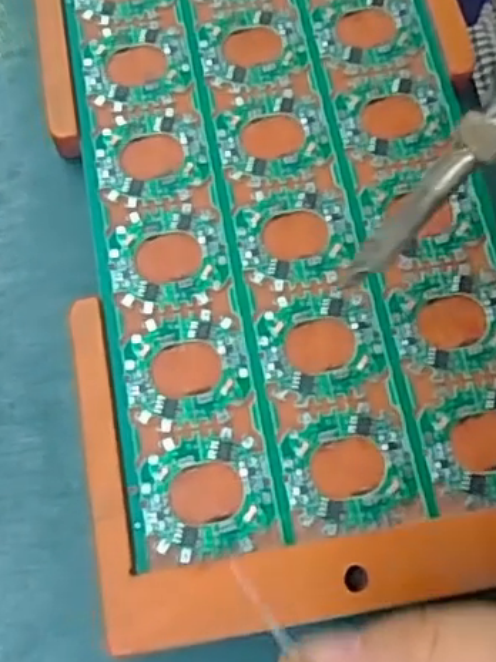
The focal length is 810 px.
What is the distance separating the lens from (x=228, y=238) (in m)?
0.246

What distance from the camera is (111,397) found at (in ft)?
0.767

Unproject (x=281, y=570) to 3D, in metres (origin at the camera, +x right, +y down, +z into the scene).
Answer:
(0.008, 0.060, 0.223)

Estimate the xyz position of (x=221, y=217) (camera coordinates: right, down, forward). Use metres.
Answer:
(-0.008, -0.036, 0.248)

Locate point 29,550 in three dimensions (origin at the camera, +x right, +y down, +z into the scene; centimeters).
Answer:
(-6.2, 6.0, 23.7)

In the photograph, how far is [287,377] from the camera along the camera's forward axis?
23.7cm

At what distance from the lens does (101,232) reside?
0.246m

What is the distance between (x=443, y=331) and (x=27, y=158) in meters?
0.143

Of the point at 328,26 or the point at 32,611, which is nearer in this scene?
the point at 32,611

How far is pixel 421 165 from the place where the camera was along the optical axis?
0.831 feet

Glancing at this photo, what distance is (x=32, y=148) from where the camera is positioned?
26.3 centimetres

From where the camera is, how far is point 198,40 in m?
0.261

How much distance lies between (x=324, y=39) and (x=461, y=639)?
182 millimetres

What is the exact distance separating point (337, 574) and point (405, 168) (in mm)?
120

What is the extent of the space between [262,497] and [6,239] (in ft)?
0.370

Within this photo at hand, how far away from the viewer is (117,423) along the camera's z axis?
0.763 feet

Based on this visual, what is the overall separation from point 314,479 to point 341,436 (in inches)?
0.54

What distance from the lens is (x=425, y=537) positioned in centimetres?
22.7

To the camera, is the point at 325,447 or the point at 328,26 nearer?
the point at 325,447

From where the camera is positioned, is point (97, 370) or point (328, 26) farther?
point (328, 26)

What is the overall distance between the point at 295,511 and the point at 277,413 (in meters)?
0.026
